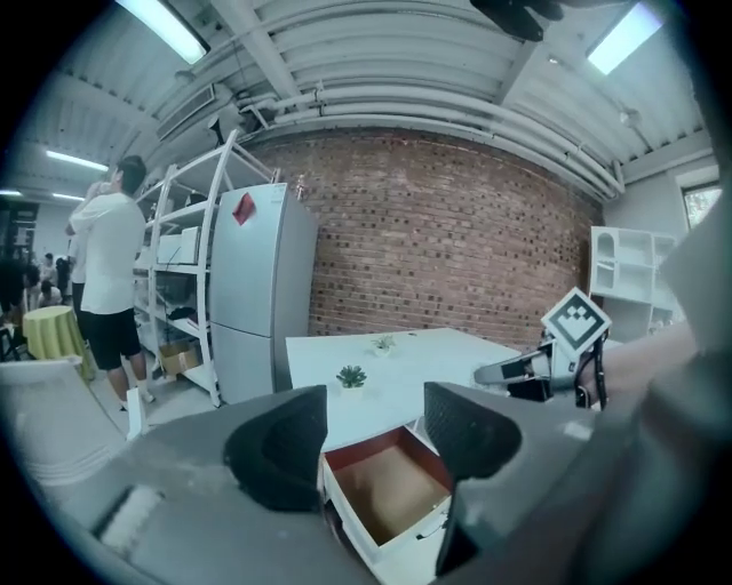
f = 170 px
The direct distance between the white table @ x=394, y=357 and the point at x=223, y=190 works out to 183.6 centimetres.
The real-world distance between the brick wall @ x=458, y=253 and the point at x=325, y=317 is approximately 119.5 centimetres.
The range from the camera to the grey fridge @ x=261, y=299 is 83.2 centimetres.
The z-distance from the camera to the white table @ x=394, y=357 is 70.2 centimetres.
